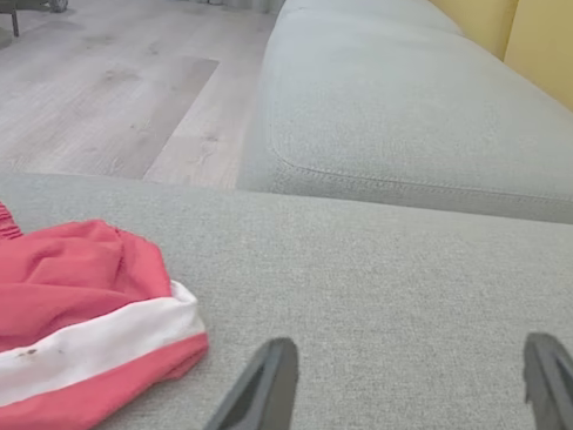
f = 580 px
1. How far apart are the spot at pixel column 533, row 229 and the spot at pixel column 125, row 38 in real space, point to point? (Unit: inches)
95.8
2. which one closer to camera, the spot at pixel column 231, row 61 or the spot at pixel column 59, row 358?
spot at pixel column 59, row 358
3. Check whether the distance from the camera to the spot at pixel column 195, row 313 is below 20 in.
Yep
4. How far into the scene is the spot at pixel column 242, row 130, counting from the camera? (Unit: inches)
68.9
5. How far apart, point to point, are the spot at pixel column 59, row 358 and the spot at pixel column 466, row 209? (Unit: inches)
19.7
